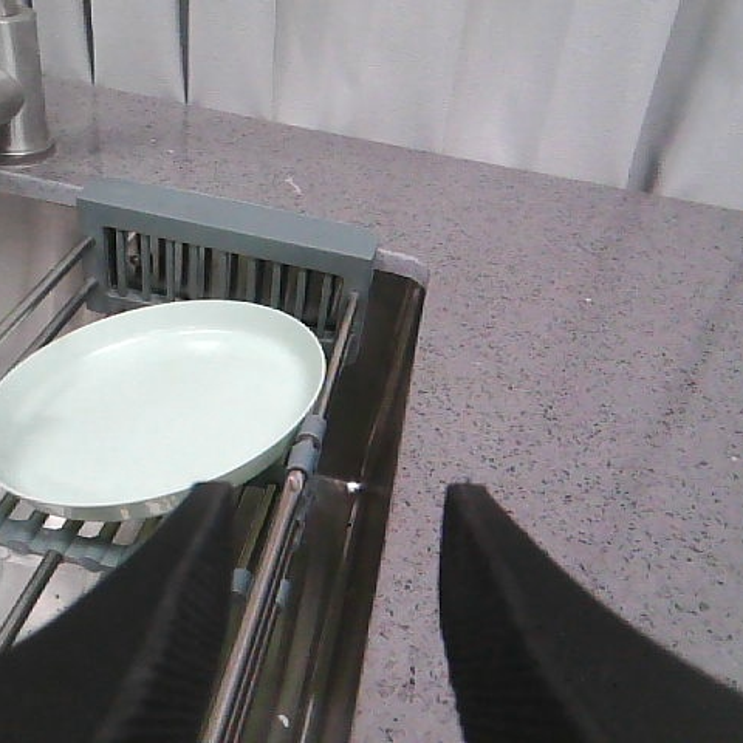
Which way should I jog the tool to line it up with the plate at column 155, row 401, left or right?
The answer is left.
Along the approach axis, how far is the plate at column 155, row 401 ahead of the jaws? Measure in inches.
11.4 in or so.
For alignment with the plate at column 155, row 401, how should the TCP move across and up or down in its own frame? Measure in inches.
Go 4.0 in to the left and 4.5 in down.
